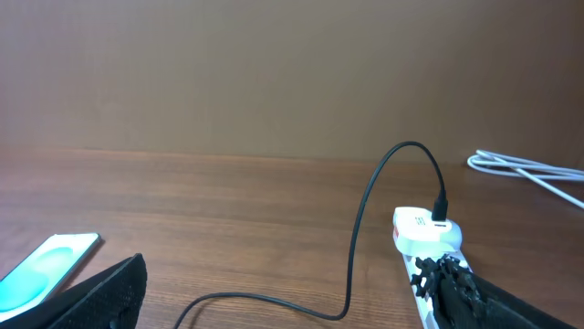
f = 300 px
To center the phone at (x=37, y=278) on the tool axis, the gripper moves 27.5 centimeters left and 17.5 centimeters down.
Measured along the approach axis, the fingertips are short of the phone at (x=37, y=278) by 16.5 centimeters.
